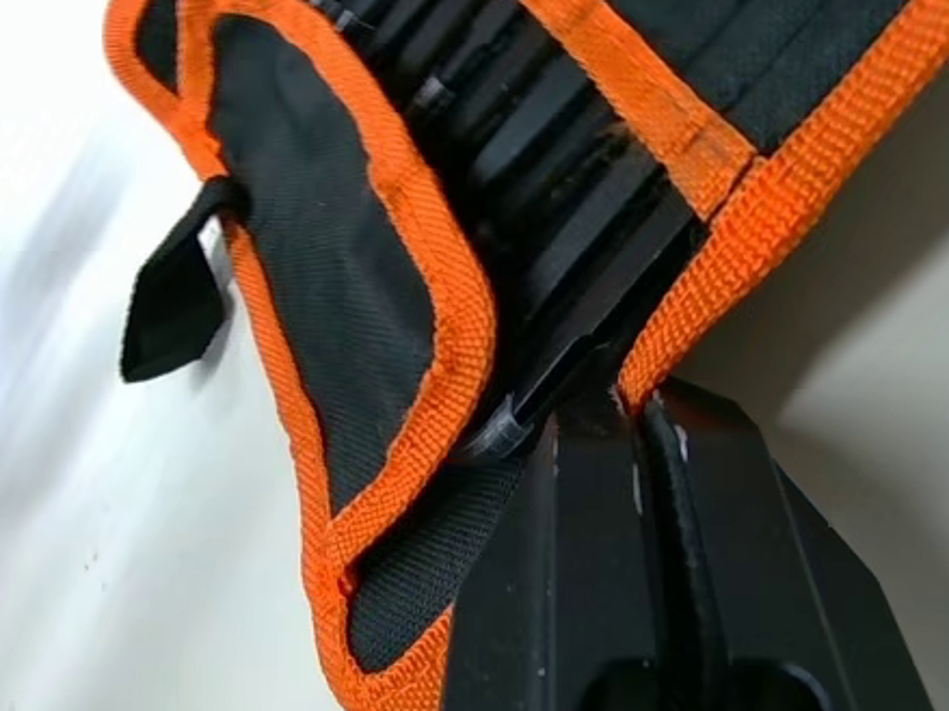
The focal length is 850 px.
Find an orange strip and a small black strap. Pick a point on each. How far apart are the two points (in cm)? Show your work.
Orange strip: at (779, 202), depth ~ 8.6 cm
Small black strap: at (174, 323), depth ~ 19.6 cm
Gap across the image ~ 11.1 cm
Depth gap = 19.6 - 8.6 = 11.0 cm
Distance = sqrt(gap across the image**2 + depth gap**2) = sqrt(11.1**2 + 11.0**2) = 15.6 cm
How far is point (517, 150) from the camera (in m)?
0.123
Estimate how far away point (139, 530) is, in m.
0.203
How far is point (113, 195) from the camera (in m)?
0.284
